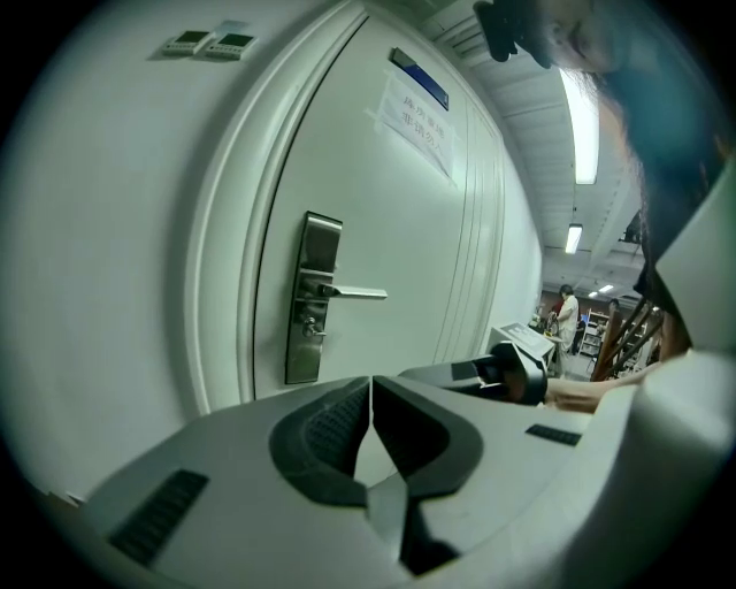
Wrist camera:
the key at 308,329 depth from viewpoint ... 0.312 meters
the spot at pixel 526,316 z-depth ... 1.935 meters
which farther the spot at pixel 467,152 or the spot at pixel 426,196 ... the spot at pixel 467,152
camera range to the spot at pixel 346,246 ... 0.337 meters
closer to camera (the spot at pixel 470,204 vs the spot at pixel 330,281) ... the spot at pixel 330,281
